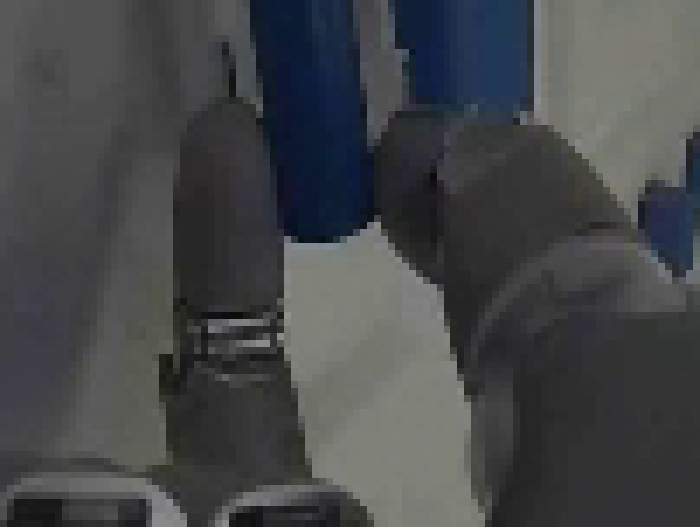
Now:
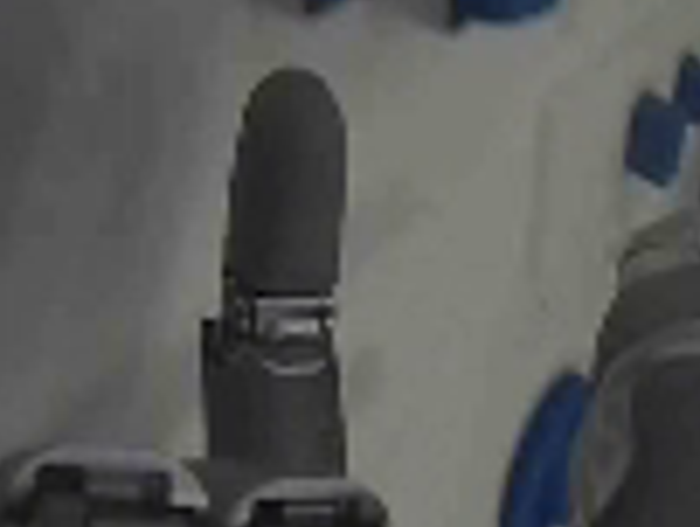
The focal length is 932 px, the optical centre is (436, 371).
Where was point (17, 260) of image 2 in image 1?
out of view
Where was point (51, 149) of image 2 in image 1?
out of view
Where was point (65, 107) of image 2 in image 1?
out of view
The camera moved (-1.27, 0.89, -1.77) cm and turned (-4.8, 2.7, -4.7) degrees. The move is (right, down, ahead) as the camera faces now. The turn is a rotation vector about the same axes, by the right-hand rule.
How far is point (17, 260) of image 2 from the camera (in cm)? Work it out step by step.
Same point in image 1: out of view, so can't triangulate
Estimated depth ~ 14.9 cm
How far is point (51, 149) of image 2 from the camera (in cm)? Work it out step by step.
Same point in image 1: out of view, so can't triangulate
Estimated depth ~ 14.7 cm
